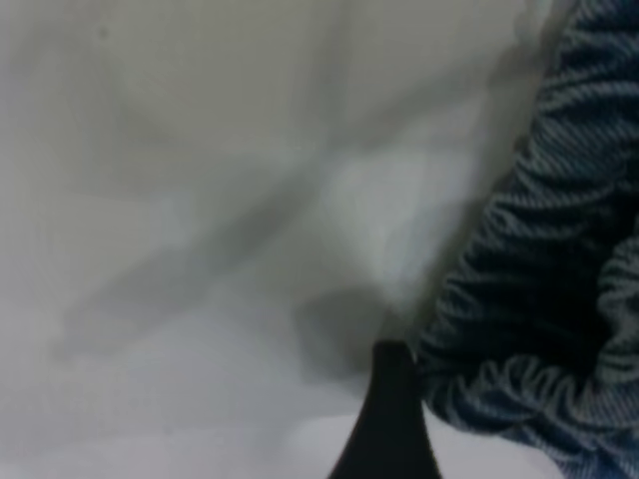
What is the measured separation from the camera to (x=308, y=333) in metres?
0.12

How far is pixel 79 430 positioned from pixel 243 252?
5.2cm

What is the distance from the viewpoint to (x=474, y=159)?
11.1 cm

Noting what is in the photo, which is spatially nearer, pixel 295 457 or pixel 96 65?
pixel 96 65

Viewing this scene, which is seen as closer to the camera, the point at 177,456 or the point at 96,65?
the point at 96,65

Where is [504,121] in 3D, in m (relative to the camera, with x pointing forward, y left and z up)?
(0.108, -0.031, 0.022)

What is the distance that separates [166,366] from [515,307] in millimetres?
69

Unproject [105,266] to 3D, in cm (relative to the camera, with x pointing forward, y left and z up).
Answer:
(11.1, 4.0, -0.4)

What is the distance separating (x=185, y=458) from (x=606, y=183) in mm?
101

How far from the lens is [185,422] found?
0.425 ft

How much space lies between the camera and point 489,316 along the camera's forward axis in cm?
11.8

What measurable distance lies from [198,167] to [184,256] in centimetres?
1.8

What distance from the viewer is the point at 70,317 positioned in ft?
0.38

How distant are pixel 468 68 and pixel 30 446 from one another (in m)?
0.11

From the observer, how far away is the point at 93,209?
10.5cm

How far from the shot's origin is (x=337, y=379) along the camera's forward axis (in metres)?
0.13

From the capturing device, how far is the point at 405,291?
12.4 centimetres

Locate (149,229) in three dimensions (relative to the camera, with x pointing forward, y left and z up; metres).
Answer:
(0.109, 0.031, 0.003)

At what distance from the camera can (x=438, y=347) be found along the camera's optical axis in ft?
0.40
